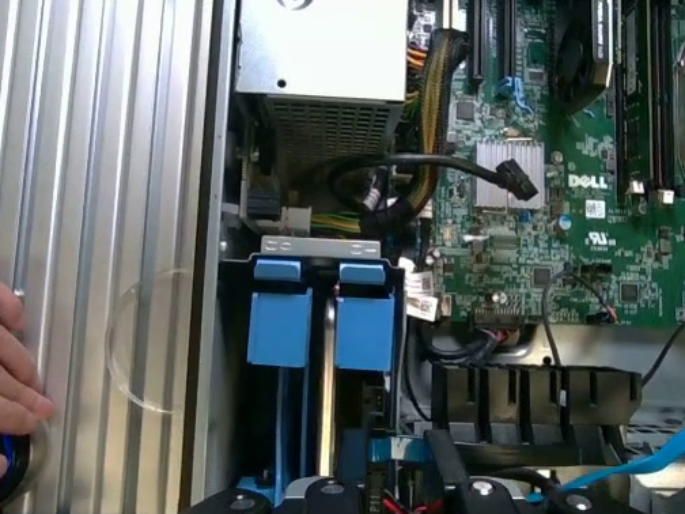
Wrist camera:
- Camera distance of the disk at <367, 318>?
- Roughly 19.7 cm.
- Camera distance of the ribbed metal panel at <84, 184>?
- Roughly 35.9 cm.
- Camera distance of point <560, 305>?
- Roughly 33.8 cm.
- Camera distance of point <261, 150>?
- Roughly 22.4 cm.
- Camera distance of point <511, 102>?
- Roughly 34.6 cm.
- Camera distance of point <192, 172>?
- Roughly 36.2 cm.
